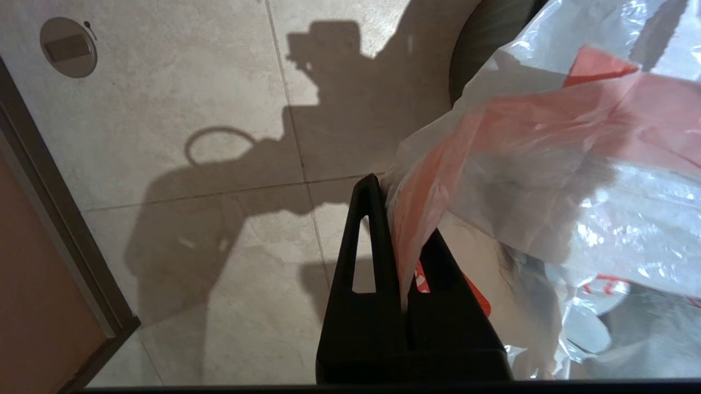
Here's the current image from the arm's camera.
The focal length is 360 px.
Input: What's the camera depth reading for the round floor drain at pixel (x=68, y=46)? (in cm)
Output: Somewhere near 37.2 centimetres.
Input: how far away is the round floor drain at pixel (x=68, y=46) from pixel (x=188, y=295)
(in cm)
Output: ~32.7 centimetres
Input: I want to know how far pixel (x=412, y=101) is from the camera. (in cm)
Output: It's roughly 36.9 centimetres from the lens.
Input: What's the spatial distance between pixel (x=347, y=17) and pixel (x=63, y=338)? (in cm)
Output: Somewhere around 48.3 centimetres.
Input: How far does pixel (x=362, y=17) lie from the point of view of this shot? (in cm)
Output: It's about 34.1 centimetres away.
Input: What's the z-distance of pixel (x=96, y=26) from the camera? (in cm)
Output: Looks like 36.3 centimetres.
